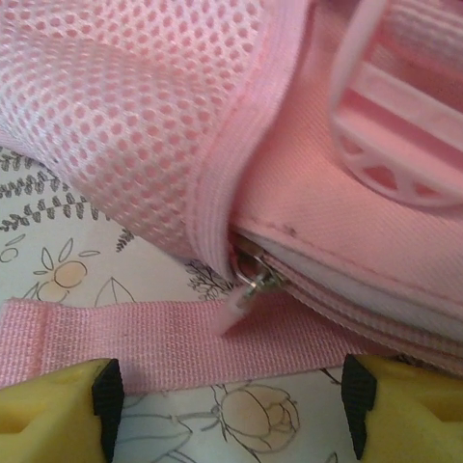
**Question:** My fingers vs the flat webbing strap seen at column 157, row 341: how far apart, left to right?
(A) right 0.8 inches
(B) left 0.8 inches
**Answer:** B

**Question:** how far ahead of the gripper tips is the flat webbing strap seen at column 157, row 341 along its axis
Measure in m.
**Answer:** 0.013 meters

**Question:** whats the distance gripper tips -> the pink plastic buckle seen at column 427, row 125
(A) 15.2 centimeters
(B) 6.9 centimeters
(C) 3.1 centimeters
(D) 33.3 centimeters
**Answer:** B

